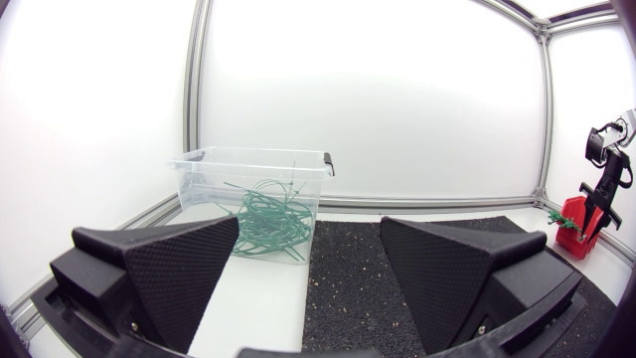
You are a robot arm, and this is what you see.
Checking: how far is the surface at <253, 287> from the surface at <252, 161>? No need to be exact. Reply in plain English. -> The distance separating the surface at <253, 287> and the surface at <252, 161> is roughly 11 inches.
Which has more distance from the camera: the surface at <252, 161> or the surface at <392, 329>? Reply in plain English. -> Of the surface at <392, 329> and the surface at <252, 161>, the one with the larger depth is the surface at <252, 161>.
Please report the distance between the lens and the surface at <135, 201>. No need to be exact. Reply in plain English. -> The surface at <135, 201> appears at a camera distance of 15 inches.
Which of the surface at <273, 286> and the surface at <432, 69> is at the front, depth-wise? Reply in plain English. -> Comparing the surface at <273, 286> with the surface at <432, 69>, the nearer to the camera is the surface at <273, 286>.
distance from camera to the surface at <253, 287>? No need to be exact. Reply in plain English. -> Relative to the camera, the surface at <253, 287> sits at a depth of 12 inches.
